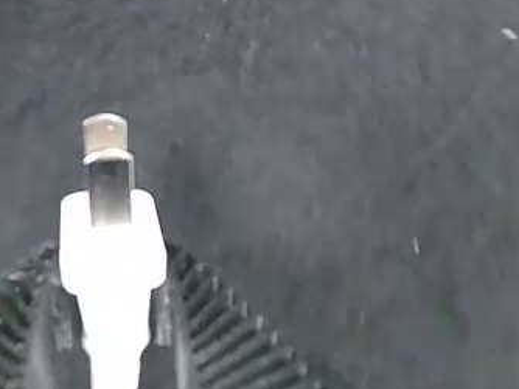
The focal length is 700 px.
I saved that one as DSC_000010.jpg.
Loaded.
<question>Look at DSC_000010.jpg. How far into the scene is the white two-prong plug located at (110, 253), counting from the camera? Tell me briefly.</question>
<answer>11.2 cm from the camera.</answer>
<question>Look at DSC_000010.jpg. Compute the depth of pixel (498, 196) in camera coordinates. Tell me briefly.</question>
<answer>Depth: 15.4 cm.</answer>
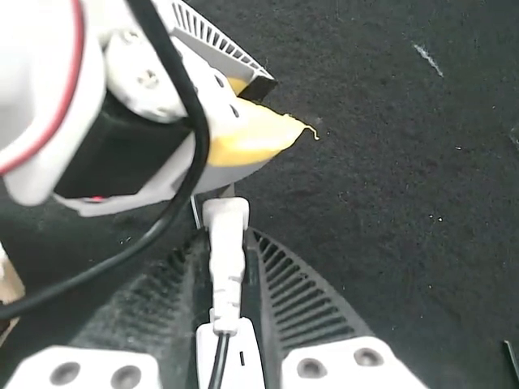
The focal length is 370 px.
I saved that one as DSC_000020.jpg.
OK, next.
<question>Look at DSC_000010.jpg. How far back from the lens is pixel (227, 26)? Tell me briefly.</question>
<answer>Depth: 12.8 cm.</answer>
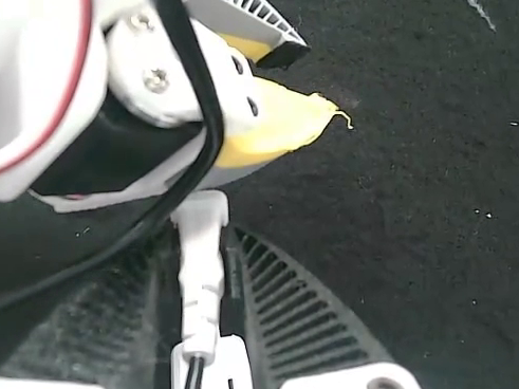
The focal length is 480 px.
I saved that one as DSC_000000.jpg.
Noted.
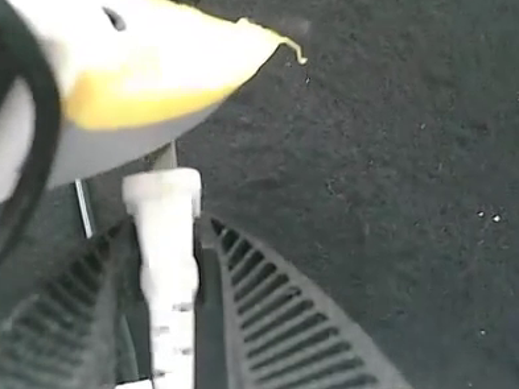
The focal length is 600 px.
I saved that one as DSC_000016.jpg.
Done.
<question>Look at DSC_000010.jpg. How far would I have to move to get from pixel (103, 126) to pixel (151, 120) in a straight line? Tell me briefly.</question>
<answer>2.4 cm or so.</answer>
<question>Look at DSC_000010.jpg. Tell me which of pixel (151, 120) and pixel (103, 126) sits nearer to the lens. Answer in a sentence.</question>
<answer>I'd say pixel (103, 126).</answer>
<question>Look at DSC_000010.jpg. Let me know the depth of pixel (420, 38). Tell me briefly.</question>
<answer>Depth: 13.8 cm.</answer>
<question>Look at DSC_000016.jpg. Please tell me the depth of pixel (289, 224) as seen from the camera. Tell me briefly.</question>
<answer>Estimated at 22.3 cm.</answer>
